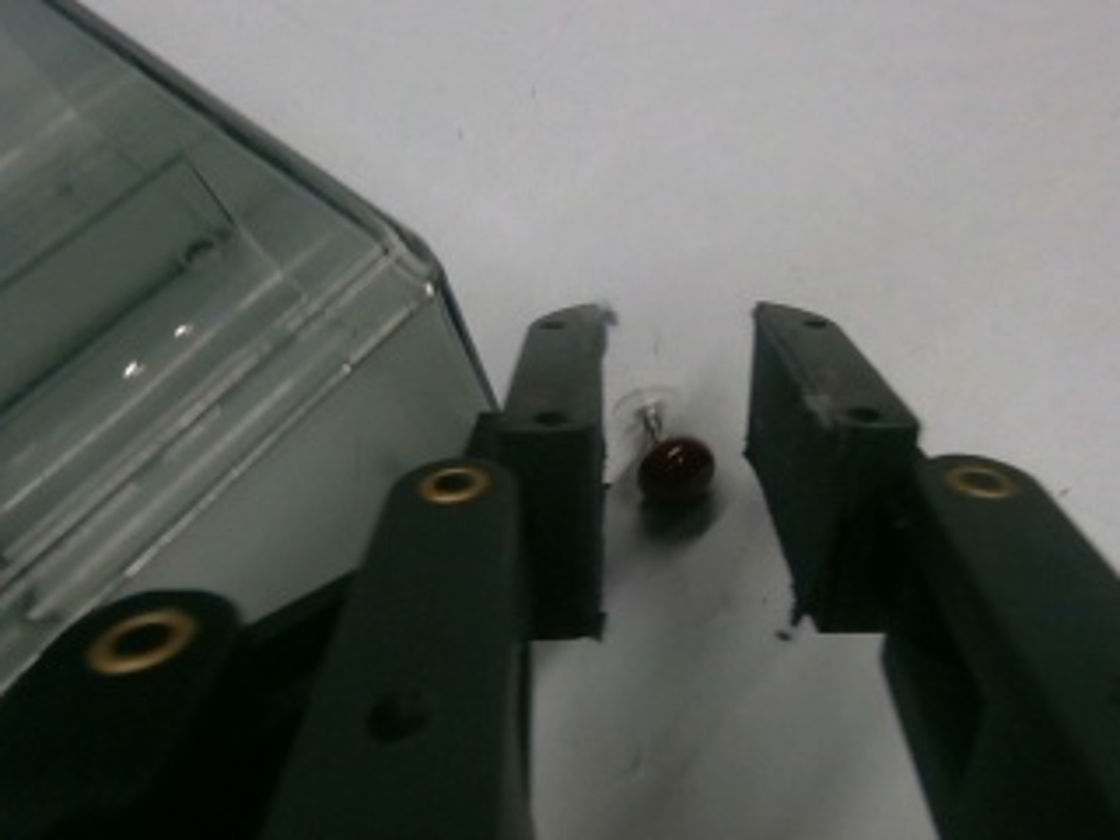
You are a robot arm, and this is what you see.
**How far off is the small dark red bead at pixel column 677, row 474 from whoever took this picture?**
Around 10.9 centimetres.

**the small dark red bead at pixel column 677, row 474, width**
roughly 1.1 centimetres

